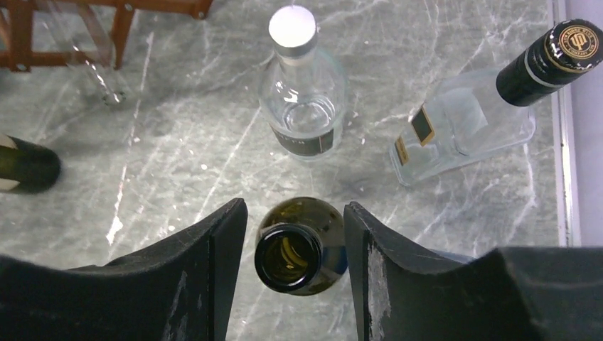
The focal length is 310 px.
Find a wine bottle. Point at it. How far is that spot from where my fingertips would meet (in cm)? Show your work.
Where the fingertips would meet: pixel (295, 207), depth ~ 14.9 cm
Wine bottle: pixel (30, 163), depth ~ 40.1 cm
Ahead = object depth - fingertip depth = 40.1 - 14.9 = 25.2 cm
Right of the fingertips ~ -35.8 cm
Down from the fingertips ~ -2.7 cm
Straight-line distance = sqrt(ahead**2 + right**2 + down**2) = sqrt(25.2**2 + (-35.8)**2 + (-2.7)**2) = 43.9 cm
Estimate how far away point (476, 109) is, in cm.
21.7
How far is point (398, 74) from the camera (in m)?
0.449
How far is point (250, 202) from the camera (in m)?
0.425
